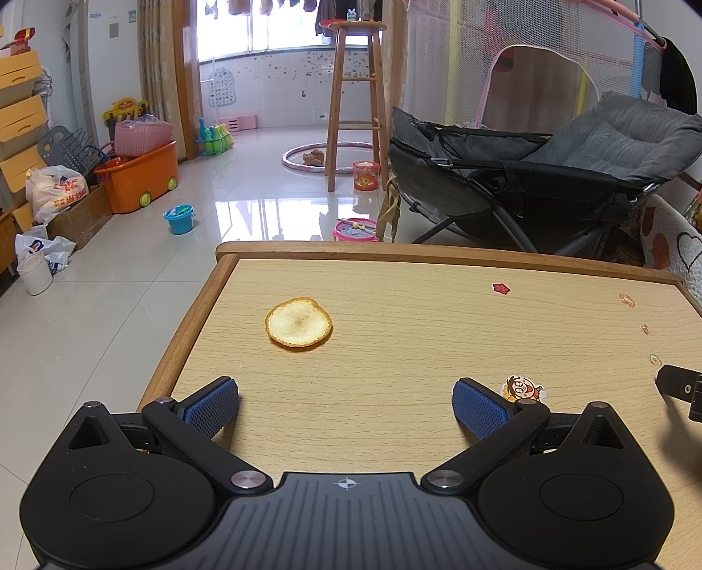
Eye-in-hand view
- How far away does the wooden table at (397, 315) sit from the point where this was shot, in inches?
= 8.5
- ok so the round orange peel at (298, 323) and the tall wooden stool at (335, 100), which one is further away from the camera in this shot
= tall wooden stool
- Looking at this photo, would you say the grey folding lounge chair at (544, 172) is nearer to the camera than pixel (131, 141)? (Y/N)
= Y
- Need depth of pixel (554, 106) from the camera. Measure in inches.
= 41.7
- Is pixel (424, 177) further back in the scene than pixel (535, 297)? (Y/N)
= Y
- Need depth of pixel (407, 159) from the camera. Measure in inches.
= 20.3
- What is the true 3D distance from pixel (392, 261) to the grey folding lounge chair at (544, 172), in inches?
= 16.5
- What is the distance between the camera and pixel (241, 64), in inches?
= 123.7
